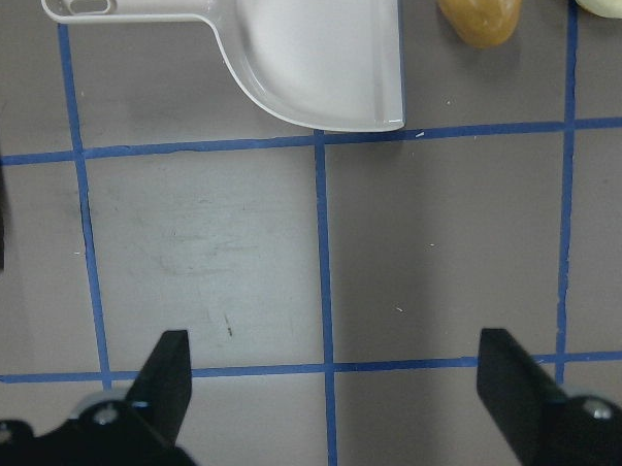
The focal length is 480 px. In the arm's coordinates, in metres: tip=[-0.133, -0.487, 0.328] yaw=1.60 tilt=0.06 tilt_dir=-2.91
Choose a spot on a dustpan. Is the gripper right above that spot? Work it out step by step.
Dustpan: at (313, 43)
Spot straight below the gripper: (323, 209)
Error right in the picture ≈ -0.009 m
Error up in the picture ≈ 0.157 m
Picture right, in the arm's axes = (cos(yaw), sin(yaw)) = (cos(1.60), sin(1.60)) = (-0.029, 1.000)
Picture up, in the arm's axes = (-sin(yaw), cos(yaw)) = (-1.000, -0.029)
Move = error right * picture right + error up * picture up = -0.009 * (-0.029, 1.000) + 0.157 * (-1.000, -0.029) = (-0.157, -0.014) m
Goal = tip + move = (-0.133, -0.487) + (-0.157, -0.014) = (-0.290, -0.501) m
Length of the move = sqrt((-0.157)^2 + (-0.014)^2) = 0.158 m
Lined up (within 0.02 m)? 0.158 >= 0.02, so no
